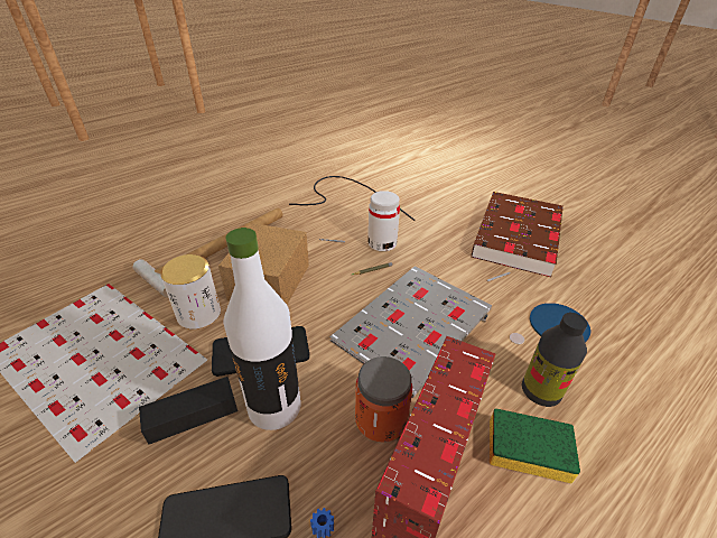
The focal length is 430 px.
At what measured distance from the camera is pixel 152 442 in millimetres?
578

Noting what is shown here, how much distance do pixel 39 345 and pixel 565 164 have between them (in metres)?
1.308

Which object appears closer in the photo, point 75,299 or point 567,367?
point 567,367

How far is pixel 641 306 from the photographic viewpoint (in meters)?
0.795

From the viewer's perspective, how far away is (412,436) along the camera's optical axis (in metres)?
0.418

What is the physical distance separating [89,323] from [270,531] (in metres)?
0.489

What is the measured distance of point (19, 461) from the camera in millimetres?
560

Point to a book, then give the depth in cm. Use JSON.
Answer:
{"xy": [411, 323], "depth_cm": 74.2}

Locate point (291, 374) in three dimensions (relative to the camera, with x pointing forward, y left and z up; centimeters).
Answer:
(55.6, 8.6, -13.6)

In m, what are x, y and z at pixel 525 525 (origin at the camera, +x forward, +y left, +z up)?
(0.509, -0.197, -0.302)

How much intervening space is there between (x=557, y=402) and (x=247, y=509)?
0.447 m

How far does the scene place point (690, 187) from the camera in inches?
45.04

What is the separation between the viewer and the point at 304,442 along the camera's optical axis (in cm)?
58.5

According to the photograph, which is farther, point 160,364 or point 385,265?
point 385,265

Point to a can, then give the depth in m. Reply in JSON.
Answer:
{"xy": [191, 290], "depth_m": 0.681}

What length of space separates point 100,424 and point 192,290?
8.69 inches

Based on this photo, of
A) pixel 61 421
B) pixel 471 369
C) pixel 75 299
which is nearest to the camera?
pixel 471 369

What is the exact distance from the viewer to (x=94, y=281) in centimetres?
82.8

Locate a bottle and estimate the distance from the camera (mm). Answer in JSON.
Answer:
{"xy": [260, 339], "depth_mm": 480}

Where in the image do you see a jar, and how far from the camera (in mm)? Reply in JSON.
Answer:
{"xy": [382, 398], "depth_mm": 524}

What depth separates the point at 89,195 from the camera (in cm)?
107.4
